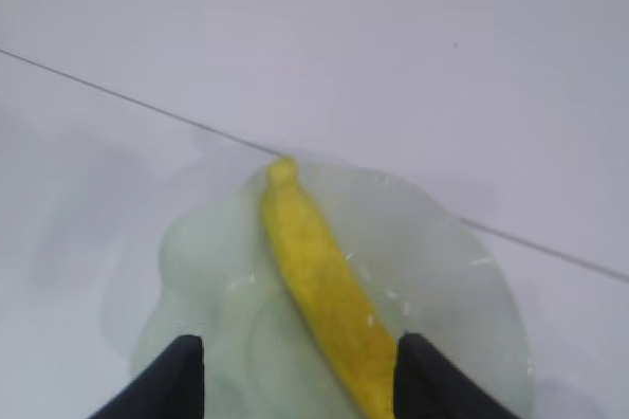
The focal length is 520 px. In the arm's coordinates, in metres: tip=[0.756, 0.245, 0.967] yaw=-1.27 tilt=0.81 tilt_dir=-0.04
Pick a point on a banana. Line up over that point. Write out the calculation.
Banana: at (355, 342)
Where the gripper would land: (179, 412)
Error right in the picture ≈ 0.089 m
Error up in the picture ≈ 0.038 m
Picture right, in the arm's axes = (cos(yaw), sin(yaw)) = (cos(-1.27), sin(-1.27)) = (0.296, -0.955)
Picture up, in the arm's axes = (-sin(yaw), cos(yaw)) = (0.955, 0.296)
Move = error right × picture right + error up × picture up = 0.089 × (0.296, -0.955) + 0.038 × (0.955, 0.296) = (0.063, -0.074) m
Target = tip + move = (0.756, 0.245) + (0.063, -0.074) = (0.819, 0.171) m
Distance to move = √(0.063² + (-0.074)²) = 0.097 m
Lined up to begin with (within 0.02 m)? 0.097 ≥ 0.02, so no
